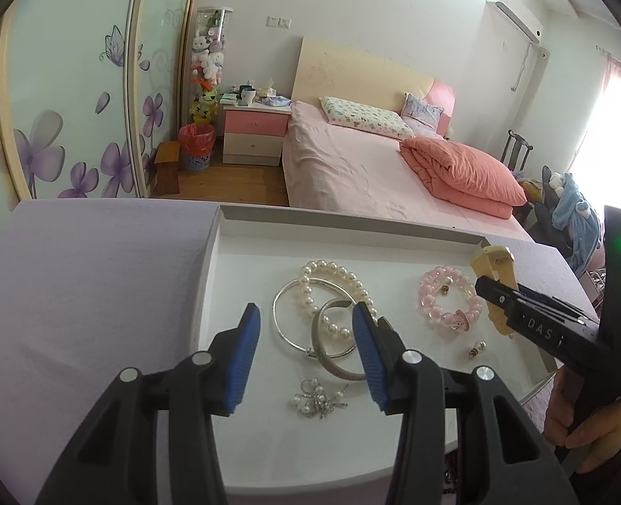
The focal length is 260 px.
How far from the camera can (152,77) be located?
979 mm

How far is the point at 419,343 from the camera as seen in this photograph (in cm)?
19.1

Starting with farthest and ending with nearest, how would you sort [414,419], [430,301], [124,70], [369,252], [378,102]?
[378,102] → [124,70] → [369,252] → [430,301] → [414,419]

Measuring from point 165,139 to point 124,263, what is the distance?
5.657ft

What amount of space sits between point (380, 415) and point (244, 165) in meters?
1.85

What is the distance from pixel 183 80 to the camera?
1.41 m

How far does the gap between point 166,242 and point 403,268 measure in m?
0.23

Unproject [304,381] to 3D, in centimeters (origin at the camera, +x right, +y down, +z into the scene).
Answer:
(-0.4, 8.5, 15.2)

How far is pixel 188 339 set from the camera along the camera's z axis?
15.4cm

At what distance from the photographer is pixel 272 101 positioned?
155.2 centimetres

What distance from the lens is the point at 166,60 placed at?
1077 millimetres

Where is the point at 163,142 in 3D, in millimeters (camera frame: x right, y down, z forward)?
(-981, -731, 1387)

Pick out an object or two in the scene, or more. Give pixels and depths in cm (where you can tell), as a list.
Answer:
- pearl earring (476, 349): 18.7 cm
- thin silver bangle (281, 321)
- white pearl bracelet (341, 273)
- pink bead bracelet (449, 305)
- wider silver bangle (329, 365)
- nightstand (254, 132): 159.8 cm

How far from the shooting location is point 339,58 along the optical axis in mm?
1509

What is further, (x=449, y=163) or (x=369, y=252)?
(x=449, y=163)

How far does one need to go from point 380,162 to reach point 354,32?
1229mm

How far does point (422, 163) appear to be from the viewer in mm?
1246

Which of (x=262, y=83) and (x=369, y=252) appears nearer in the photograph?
(x=369, y=252)
